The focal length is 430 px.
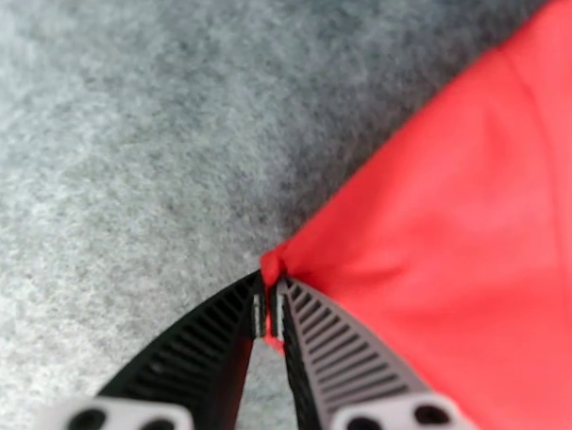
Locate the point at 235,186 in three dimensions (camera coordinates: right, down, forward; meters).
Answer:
(-0.013, -0.008, 0.114)

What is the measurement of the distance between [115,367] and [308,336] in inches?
2.91

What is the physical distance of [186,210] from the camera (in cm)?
11.7

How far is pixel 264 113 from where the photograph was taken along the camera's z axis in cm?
10.7

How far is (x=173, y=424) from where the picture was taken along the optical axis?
71mm

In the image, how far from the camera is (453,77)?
0.105 m

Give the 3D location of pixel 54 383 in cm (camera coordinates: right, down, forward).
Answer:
(-7.5, 5.4, 13.9)

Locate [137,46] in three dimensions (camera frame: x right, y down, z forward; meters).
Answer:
(-0.035, -0.039, 0.100)

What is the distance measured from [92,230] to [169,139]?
1.36 inches

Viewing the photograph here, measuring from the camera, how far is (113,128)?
4.22 inches

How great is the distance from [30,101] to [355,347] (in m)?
0.096

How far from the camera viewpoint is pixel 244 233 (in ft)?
0.394

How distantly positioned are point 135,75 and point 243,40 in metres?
0.027

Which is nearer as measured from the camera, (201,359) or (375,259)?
(201,359)

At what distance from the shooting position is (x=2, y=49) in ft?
0.326

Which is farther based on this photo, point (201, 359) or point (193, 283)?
point (193, 283)

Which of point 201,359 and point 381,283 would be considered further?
point 381,283

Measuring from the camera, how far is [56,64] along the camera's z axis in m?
0.101

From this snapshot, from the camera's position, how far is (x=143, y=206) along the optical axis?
0.380 ft
